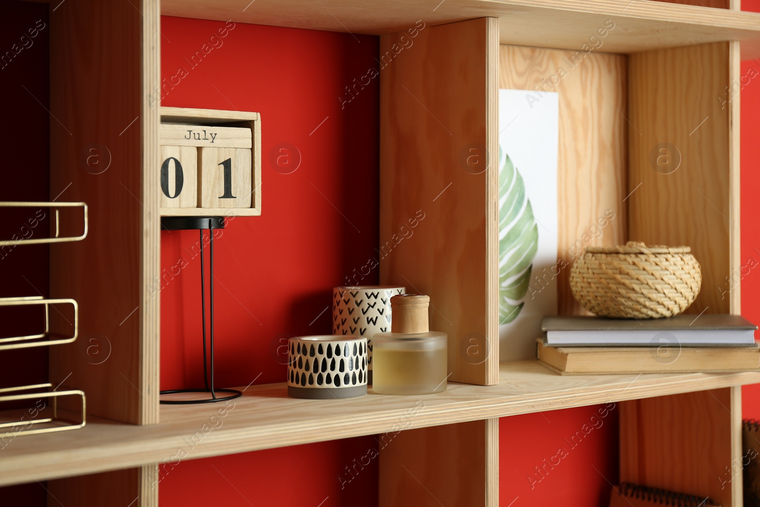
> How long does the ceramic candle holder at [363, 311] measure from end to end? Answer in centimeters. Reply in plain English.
The length of the ceramic candle holder at [363, 311] is about 9.8 centimeters.
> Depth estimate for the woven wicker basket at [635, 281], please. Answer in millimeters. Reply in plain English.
From the viewpoint of this photo, the woven wicker basket at [635, 281] is 1219 millimeters away.
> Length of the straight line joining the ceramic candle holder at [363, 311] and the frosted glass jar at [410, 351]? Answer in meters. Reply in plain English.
distance from the ceramic candle holder at [363, 311] to the frosted glass jar at [410, 351] is roughly 0.078 meters
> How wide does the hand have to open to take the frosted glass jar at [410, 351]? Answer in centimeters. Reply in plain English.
To grasp the frosted glass jar at [410, 351], the gripper must open about 7.1 centimeters.
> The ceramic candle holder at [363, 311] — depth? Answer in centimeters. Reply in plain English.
The ceramic candle holder at [363, 311] has a depth from the camera of 113.5 centimeters.
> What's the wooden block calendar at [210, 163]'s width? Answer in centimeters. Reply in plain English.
Edge to edge, the wooden block calendar at [210, 163] spans 10.5 centimeters.
